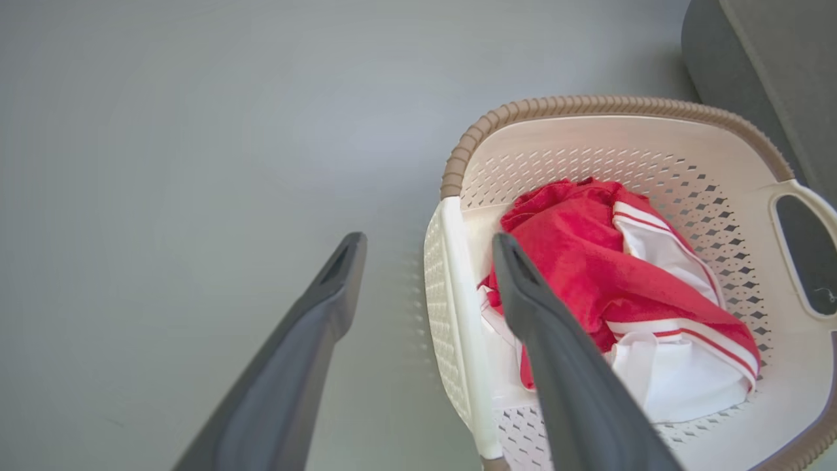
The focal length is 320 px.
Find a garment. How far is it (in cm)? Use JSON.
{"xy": [626, 273], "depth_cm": 20.4}
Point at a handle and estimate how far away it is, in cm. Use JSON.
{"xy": [599, 432], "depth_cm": 5.3}
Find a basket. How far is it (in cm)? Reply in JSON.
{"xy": [678, 149], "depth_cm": 23.3}
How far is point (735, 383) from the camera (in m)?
0.192
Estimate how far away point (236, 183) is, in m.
0.276
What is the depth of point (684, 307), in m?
0.200
